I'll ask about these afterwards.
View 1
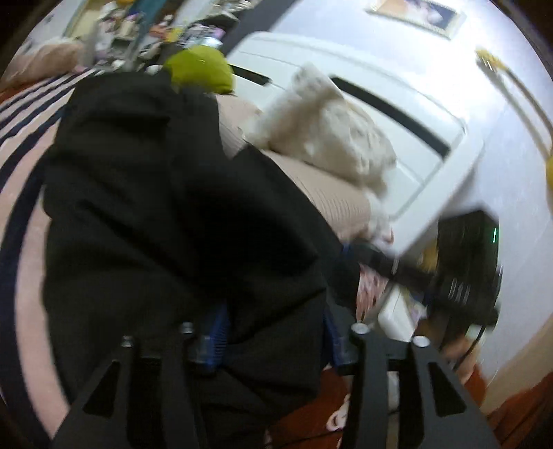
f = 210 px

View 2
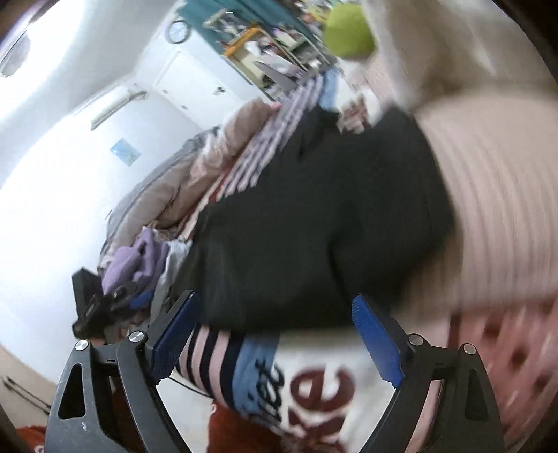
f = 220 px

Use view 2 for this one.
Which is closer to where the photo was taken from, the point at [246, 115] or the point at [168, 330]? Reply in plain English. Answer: The point at [168, 330] is nearer.
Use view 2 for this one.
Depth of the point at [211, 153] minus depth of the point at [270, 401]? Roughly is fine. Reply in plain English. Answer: It's 71 cm deeper.
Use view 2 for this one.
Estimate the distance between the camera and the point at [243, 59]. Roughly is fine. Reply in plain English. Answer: Around 214 cm.
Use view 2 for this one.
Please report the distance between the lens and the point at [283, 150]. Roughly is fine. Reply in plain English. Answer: The camera is 51 cm from the point at [283, 150].
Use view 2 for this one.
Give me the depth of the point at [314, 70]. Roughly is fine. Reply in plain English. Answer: Somewhere near 140 cm.
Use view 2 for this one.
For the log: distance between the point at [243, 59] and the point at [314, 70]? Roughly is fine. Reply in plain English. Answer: Just about 143 cm.
